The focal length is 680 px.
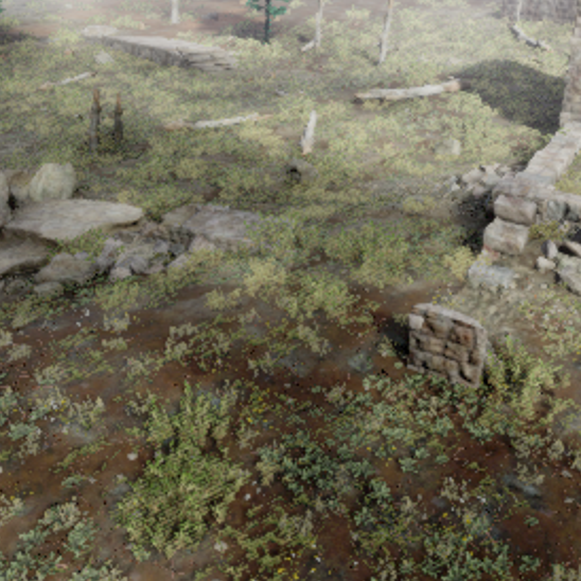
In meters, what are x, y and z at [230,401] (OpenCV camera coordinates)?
(-0.94, 1.73, 11.61)

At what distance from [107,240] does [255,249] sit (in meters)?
3.82

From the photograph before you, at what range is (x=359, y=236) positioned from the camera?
53.1ft

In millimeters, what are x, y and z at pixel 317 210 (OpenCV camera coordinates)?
(753, -2249, 18396)

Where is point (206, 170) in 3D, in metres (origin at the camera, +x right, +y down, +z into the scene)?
(-2.67, -3.98, 21.94)

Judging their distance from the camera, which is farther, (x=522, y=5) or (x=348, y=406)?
(x=522, y=5)

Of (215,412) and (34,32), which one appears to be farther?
(34,32)

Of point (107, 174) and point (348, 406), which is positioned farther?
point (107, 174)

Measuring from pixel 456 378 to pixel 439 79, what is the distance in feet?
70.3

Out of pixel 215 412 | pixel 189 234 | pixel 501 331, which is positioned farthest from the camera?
pixel 189 234

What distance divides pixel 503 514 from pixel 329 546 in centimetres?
247

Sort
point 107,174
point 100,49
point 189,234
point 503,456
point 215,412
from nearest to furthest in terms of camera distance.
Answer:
point 503,456 → point 215,412 → point 189,234 → point 107,174 → point 100,49

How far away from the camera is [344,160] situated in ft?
74.7

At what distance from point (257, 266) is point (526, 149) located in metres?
12.5

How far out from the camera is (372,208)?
1836 centimetres

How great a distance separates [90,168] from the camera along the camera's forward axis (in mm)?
22850

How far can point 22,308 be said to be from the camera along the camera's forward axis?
14523mm

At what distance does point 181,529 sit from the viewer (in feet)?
30.6

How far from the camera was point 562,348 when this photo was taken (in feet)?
40.1

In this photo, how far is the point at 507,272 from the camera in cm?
1387

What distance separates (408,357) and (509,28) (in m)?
35.0

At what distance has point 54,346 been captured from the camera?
509 inches

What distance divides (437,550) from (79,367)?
659 centimetres
